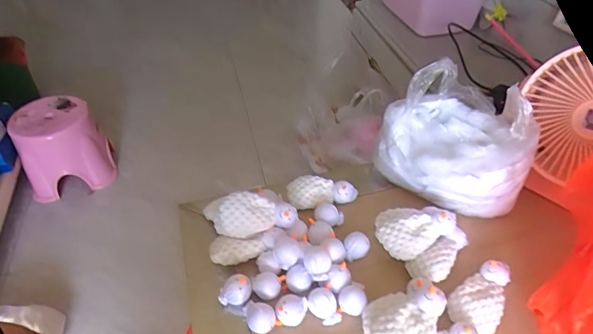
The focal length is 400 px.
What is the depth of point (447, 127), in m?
0.367
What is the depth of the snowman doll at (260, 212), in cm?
39.5
